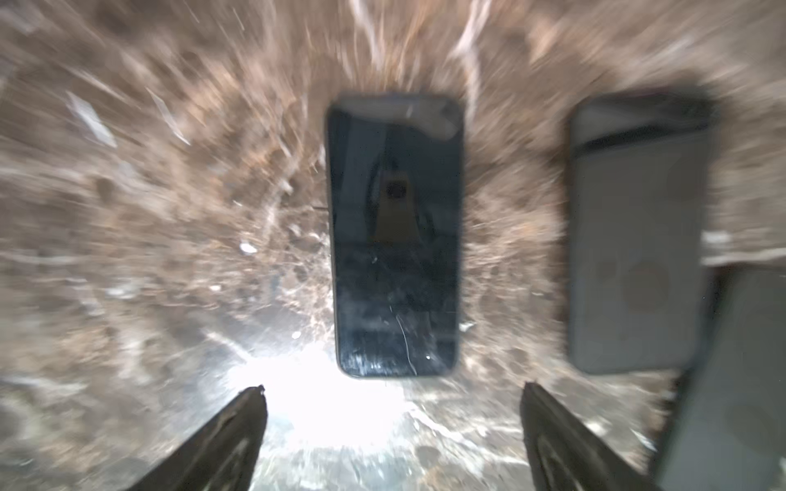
How far in front of the end effector tip, along its axis, is the phone at column 396, row 238, in millimetres? Answer in a sentence. Only counting the approach direction, the phone at column 396, row 238 is forward of the fingertip plane by 82 mm.
Up or down from the gripper's aim in the wrist cam: how far to the phone at column 396, row 238, in millimetres? Answer in a sentence. Seen from the wrist camera, the phone at column 396, row 238 sits off the gripper axis vertically, at 18 mm up.
For the phone at column 396, row 238, what's the left/right correction for the gripper, in millimetres? Answer in a sentence. The sideways correction needed to align the end effector with the phone at column 396, row 238 is 3 mm to the right.
